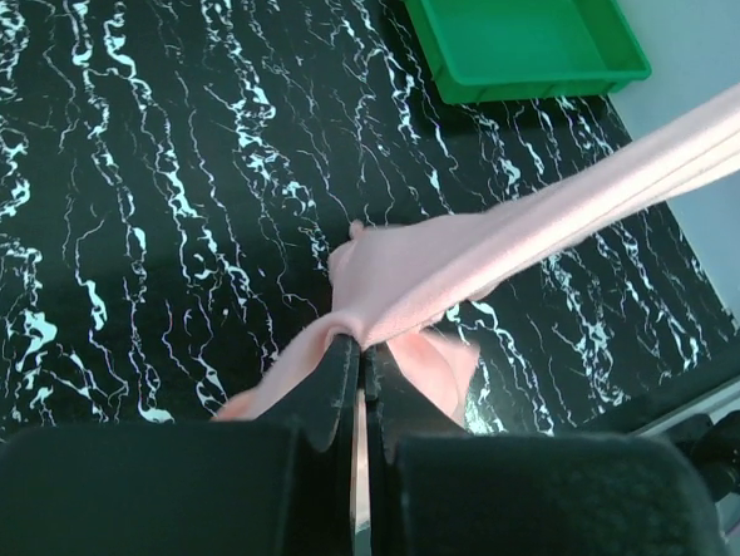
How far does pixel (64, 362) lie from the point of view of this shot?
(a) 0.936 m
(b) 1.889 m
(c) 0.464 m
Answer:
(c)
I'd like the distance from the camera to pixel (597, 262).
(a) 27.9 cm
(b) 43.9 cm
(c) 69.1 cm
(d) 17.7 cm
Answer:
(c)
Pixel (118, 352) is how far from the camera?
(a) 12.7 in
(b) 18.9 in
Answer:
(b)
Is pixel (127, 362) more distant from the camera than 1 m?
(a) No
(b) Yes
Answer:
(a)
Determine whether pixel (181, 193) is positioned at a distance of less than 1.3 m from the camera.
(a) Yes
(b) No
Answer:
(a)
